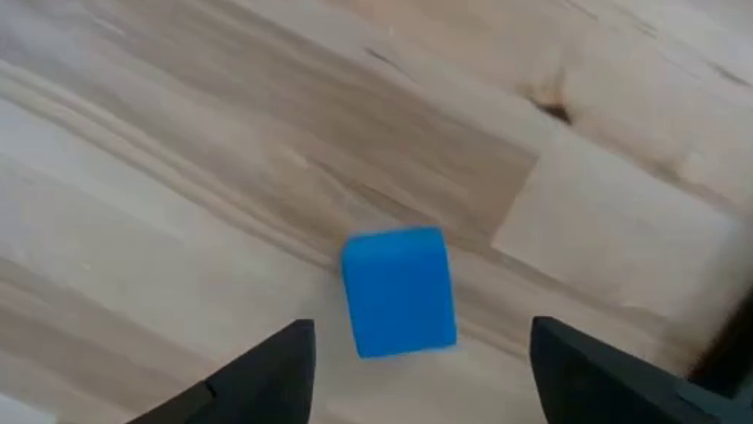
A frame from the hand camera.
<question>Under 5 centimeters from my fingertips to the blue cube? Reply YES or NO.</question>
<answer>YES</answer>
